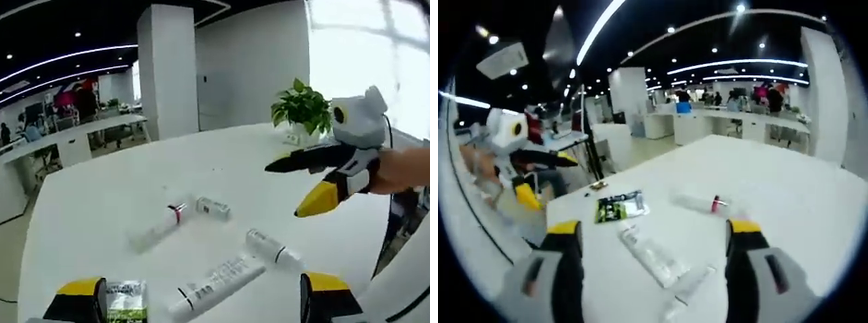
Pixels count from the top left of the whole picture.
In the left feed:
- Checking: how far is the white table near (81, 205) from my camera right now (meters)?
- 0.500 m
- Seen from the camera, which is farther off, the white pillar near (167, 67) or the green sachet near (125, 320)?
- the white pillar
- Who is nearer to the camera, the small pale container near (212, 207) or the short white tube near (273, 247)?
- the short white tube
